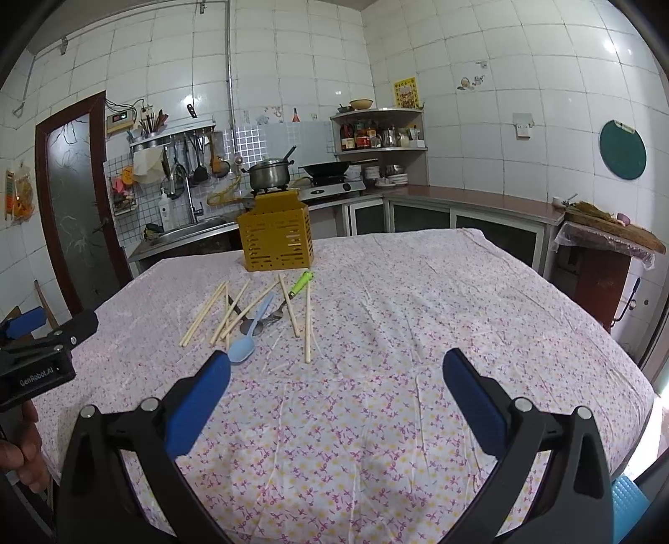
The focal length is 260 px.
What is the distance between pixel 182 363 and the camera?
0.965 feet

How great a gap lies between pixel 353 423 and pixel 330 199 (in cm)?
138.5

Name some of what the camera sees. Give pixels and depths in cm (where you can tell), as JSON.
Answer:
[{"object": "blue stool", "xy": [627, 498]}, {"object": "light blue spoon", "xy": [246, 340], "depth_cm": 33.2}, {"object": "table", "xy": [459, 301], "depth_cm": 37.2}, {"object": "green-handled fork", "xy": [299, 285], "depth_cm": 47.5}, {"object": "yellow slotted utensil holder", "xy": [277, 236], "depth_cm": 54.9}]

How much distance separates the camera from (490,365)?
0.241 meters

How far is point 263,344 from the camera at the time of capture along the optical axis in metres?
0.328

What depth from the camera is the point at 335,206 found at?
1.510m

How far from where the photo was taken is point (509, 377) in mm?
218

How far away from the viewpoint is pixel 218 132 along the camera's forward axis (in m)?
1.396

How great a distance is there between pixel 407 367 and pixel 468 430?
105 mm

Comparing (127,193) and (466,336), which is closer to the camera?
(466,336)

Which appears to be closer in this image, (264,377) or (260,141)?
(264,377)

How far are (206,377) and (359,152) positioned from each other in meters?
2.199

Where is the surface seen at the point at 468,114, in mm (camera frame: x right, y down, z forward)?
(943, -1131, 1384)

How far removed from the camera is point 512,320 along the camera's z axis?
0.996ft

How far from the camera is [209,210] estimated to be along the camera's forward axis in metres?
1.532

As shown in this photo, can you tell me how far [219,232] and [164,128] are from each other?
0.932 meters

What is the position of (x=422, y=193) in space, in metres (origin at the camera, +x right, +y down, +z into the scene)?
(0.553, -0.516, 1.513)

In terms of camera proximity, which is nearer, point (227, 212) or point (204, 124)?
point (204, 124)
